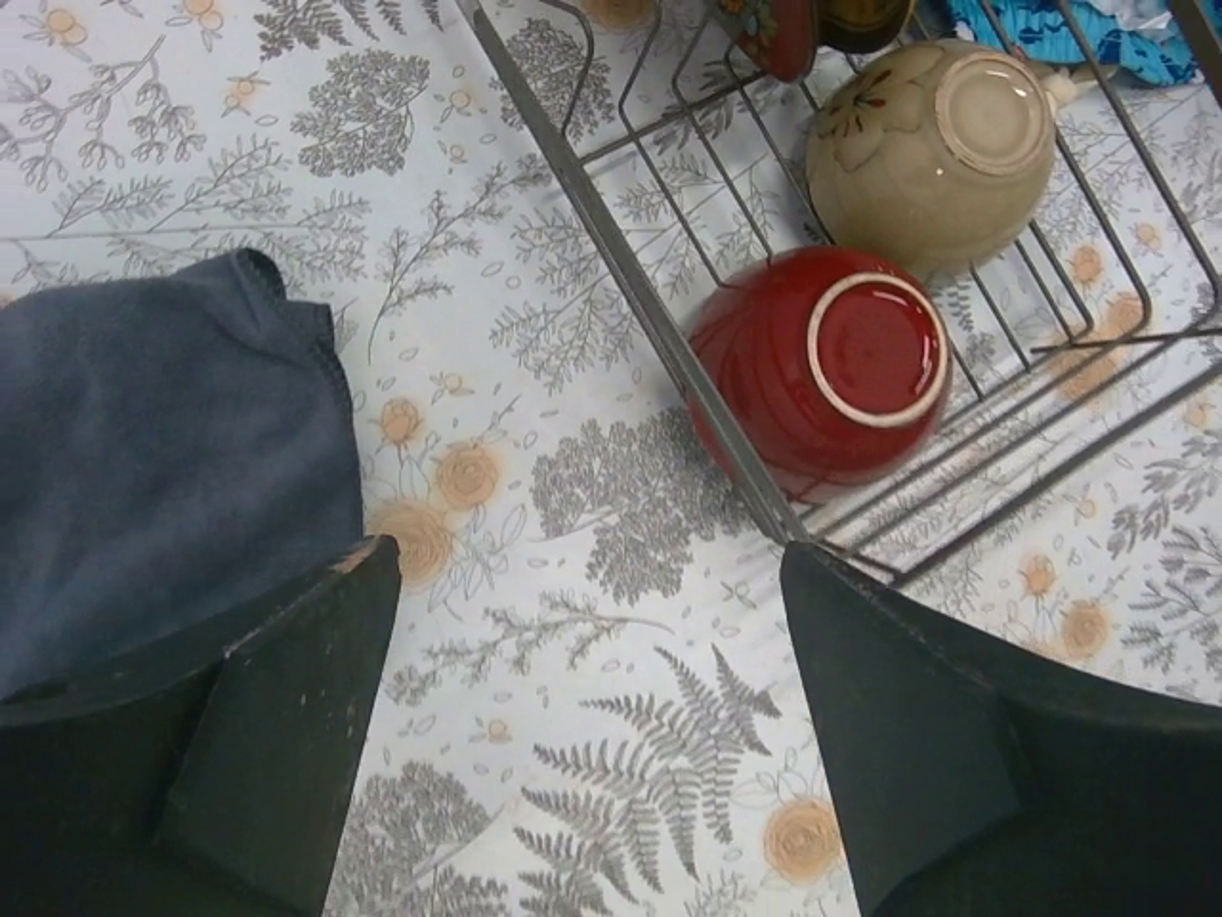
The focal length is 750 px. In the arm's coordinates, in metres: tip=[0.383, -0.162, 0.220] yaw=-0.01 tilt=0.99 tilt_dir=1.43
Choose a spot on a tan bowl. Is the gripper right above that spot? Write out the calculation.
Tan bowl: pixel (930, 148)
Where the gripper would land: (511, 546)
Gap right in the picture ≈ 0.161 m
Gap up in the picture ≈ 0.164 m
Picture right, in the arm's axes = (cos(yaw), sin(yaw)) = (cos(-0.01), sin(-0.01)) = (1.000, -0.010)
Picture up, in the arm's axes = (-sin(yaw), cos(yaw)) = (0.010, 1.000)
Move = gap right * picture right + gap up * picture up = 0.161 * (1.000, -0.010) + 0.164 * (0.010, 1.000) = (0.163, 0.162) m
Goal = tip + move = (0.383, -0.162) + (0.163, 0.162) = (0.546, 0.000) m
Length of the move = sqrt(0.163^2 + 0.162^2) = 0.230 m
Lined up (within 0.02 m)? 0.230 >= 0.02, so no
